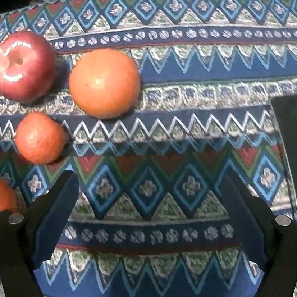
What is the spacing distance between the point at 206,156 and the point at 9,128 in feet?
0.661

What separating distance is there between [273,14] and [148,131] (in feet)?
0.726

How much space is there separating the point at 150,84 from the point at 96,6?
13.0cm

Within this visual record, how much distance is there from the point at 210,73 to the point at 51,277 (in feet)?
0.802

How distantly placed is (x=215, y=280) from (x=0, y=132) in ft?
0.823

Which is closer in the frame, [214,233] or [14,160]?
[214,233]

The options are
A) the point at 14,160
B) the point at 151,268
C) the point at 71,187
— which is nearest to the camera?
the point at 71,187

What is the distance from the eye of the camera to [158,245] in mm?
163

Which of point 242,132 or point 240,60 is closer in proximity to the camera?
point 242,132

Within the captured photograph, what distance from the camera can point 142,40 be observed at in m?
0.224

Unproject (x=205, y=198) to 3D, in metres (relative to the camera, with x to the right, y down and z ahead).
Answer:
(0.047, 0.042, 0.177)

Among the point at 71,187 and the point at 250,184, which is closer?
the point at 71,187

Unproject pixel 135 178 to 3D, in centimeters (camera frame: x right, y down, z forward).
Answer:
(-1.0, 2.6, 18.8)

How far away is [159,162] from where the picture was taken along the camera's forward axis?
191 mm

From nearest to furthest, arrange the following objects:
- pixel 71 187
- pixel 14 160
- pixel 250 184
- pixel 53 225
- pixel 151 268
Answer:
pixel 53 225 → pixel 71 187 → pixel 151 268 → pixel 250 184 → pixel 14 160

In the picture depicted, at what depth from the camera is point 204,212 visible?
0.172 metres

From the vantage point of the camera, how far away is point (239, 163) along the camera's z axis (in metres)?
0.183

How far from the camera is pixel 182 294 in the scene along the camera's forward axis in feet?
0.463

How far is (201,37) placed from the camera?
0.221 m

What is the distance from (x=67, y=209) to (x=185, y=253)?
0.104 meters

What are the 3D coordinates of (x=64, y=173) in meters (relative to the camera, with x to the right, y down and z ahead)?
(-0.043, 0.014, 0.108)

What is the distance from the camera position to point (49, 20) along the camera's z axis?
0.773 feet

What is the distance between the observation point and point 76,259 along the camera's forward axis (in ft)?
0.526
